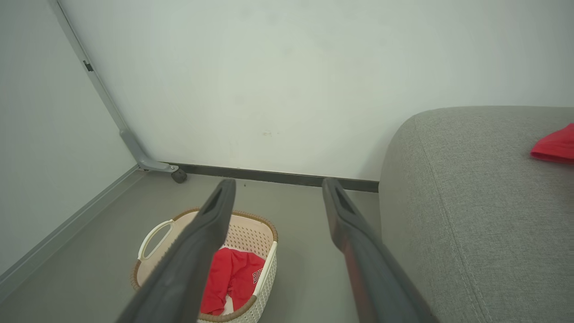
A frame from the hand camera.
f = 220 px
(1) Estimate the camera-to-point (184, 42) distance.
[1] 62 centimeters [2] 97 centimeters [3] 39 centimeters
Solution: 1
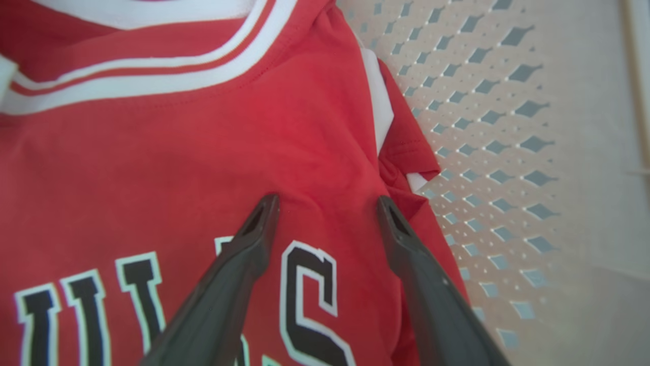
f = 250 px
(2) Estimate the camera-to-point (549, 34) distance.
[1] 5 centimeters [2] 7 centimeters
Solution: 2
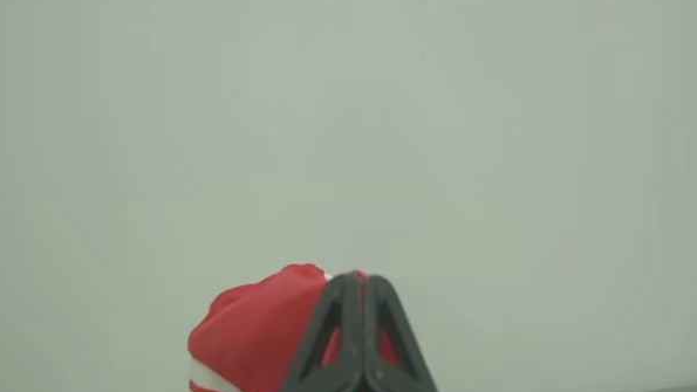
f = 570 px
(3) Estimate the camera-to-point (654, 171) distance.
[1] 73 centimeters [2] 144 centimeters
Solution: 1
